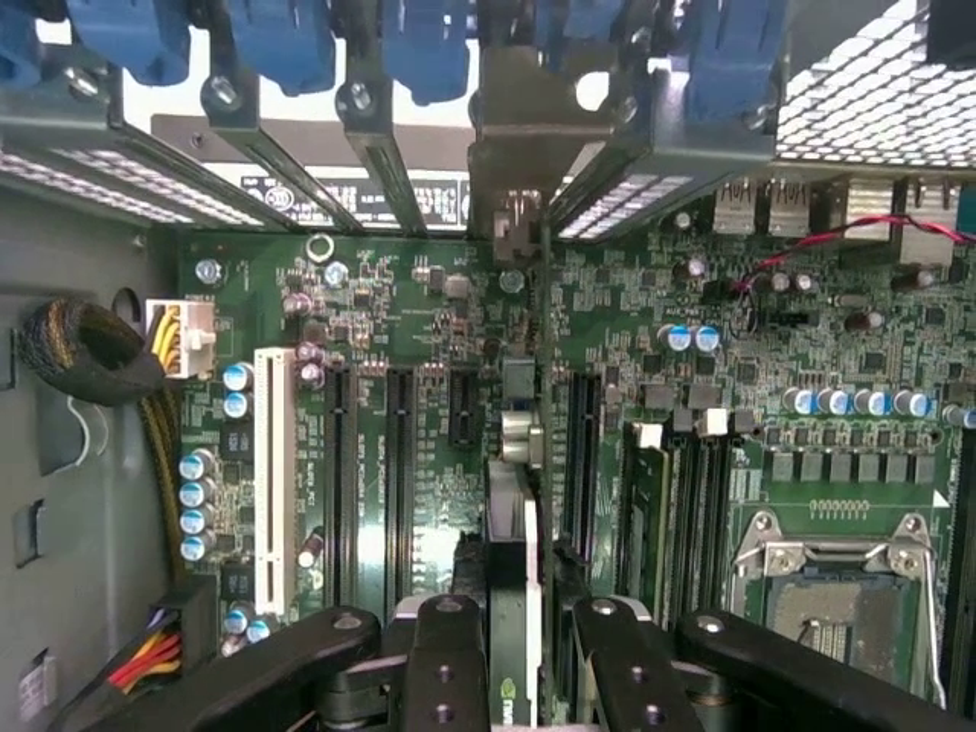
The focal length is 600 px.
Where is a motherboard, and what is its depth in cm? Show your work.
Pixel: (754, 446)
Edges: (184, 417), (958, 466)
Apparent span = √((958 − 184)² + (466 − 417)²) = 776 px
Physical span ≈ 27.4 cm
Distance = focal length × physical span / apparent span = 600 × 27.4 / 776 = 21.2 cm
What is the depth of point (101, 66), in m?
0.087
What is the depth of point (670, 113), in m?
0.092
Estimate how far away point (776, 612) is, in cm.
21.5
